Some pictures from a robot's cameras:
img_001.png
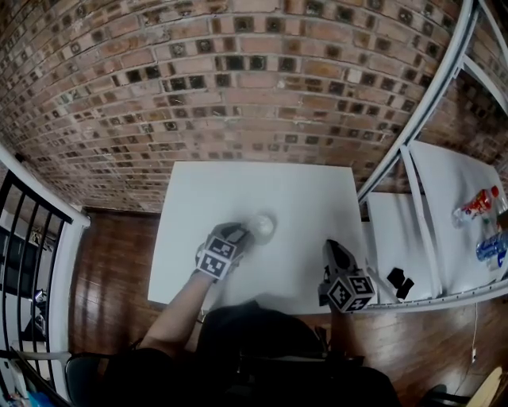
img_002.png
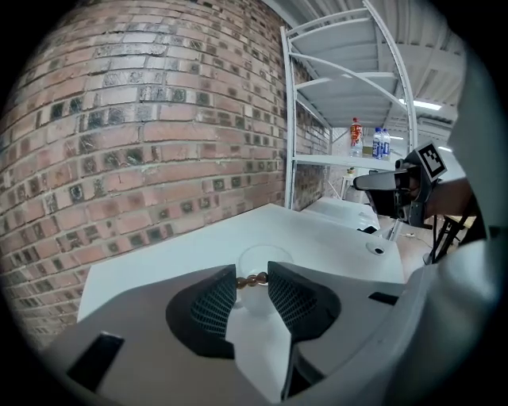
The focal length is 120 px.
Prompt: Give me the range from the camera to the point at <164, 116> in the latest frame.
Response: 25.6 centimeters.

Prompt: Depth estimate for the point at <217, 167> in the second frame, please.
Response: 42.0 centimeters.

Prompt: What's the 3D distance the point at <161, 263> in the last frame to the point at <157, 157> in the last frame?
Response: 29.1 centimeters.

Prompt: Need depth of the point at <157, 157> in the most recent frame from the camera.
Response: 27.8 centimeters.

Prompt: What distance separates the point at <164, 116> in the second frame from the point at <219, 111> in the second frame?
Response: 19.1 centimeters.

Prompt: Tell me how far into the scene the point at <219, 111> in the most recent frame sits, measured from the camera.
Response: 36.6 centimeters.

